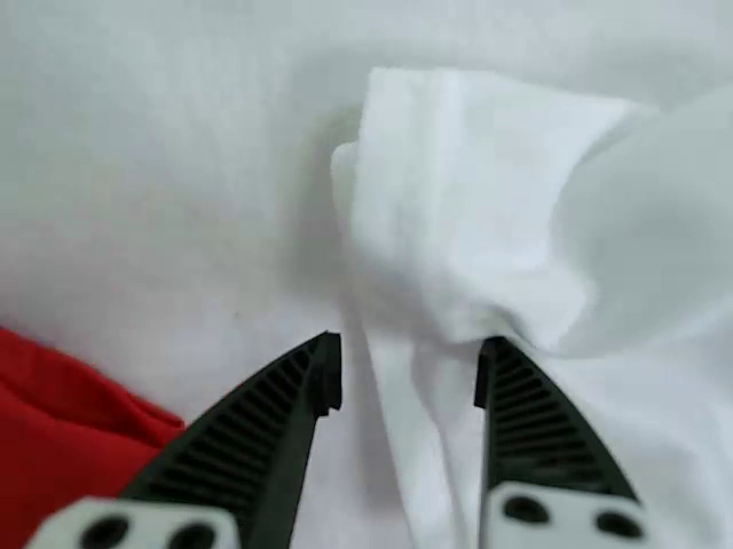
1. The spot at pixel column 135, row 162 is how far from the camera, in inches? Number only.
5.3
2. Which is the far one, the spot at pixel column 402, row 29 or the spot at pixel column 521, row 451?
spot at pixel column 402, row 29
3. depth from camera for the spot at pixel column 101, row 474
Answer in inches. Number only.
5.3
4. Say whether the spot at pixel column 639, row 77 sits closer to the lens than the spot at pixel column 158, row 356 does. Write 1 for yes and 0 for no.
1
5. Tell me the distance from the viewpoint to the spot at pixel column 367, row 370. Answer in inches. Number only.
5.8
